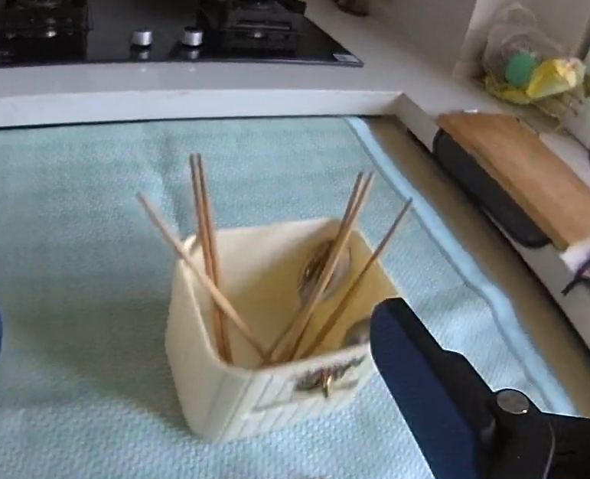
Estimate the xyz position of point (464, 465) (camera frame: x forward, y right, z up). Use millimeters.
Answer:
(77, 34, -42)

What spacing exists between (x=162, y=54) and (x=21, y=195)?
359 millimetres

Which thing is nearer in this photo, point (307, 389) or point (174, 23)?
point (307, 389)

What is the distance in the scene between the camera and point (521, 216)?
630mm

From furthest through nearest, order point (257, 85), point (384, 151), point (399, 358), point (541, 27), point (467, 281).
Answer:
point (541, 27), point (384, 151), point (257, 85), point (467, 281), point (399, 358)

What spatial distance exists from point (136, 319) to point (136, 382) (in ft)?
0.231

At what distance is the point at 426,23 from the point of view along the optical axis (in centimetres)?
102.4

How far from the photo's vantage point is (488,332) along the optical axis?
0.542 meters

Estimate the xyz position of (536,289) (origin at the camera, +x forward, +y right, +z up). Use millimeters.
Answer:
(624, 355, -82)

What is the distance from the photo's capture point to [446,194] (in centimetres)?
73.6

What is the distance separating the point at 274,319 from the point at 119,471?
0.201 m

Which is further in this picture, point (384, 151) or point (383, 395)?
point (384, 151)

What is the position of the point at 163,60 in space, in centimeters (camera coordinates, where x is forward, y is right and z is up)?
(70.8, -20.8, 29.0)

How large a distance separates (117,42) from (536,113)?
0.883m

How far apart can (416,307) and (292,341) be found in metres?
0.193

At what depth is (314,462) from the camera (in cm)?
38.2

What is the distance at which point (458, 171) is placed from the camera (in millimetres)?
729

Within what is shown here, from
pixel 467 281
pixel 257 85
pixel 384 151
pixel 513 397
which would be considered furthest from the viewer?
pixel 384 151

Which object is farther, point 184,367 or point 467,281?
point 467,281

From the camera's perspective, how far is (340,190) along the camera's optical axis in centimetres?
67.2

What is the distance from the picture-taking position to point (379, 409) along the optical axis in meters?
0.436

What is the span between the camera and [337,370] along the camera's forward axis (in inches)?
13.21

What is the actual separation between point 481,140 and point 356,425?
50.7 cm
